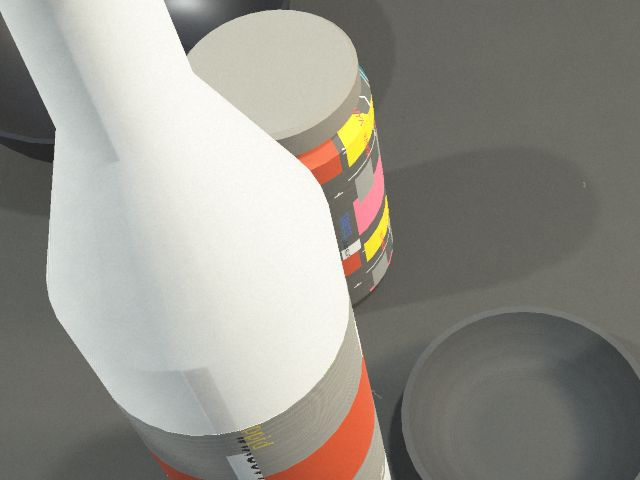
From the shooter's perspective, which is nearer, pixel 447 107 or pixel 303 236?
pixel 303 236

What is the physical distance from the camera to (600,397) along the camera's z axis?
1.310 feet

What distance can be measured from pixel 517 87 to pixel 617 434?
0.21m

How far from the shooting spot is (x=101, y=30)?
6.97 inches

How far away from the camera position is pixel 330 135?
1.195 ft

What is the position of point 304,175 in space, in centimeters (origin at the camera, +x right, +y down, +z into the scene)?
(-0.4, -1.7, 24.8)

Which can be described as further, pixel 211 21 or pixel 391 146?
pixel 211 21

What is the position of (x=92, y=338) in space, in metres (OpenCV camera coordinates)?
(-0.055, 0.024, 0.233)

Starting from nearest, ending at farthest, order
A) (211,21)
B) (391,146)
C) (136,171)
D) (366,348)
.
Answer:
(136,171)
(366,348)
(391,146)
(211,21)

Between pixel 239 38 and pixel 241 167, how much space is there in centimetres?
18.1

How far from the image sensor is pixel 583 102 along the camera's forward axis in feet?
1.66

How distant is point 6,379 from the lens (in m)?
0.46

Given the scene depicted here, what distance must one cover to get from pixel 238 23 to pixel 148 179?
0.662ft

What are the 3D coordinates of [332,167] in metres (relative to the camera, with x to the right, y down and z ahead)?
(0.005, -0.028, 0.372)

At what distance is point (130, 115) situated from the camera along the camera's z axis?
7.60 inches

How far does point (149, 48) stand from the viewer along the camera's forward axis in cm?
18.7

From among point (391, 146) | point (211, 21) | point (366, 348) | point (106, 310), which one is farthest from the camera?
point (211, 21)

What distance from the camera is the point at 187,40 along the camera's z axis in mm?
574

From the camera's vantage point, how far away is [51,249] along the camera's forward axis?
0.772 feet

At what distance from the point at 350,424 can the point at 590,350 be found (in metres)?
0.15

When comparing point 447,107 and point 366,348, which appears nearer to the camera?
point 366,348

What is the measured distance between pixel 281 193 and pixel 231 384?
0.05 meters

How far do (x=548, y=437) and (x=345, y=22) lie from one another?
11.13 inches
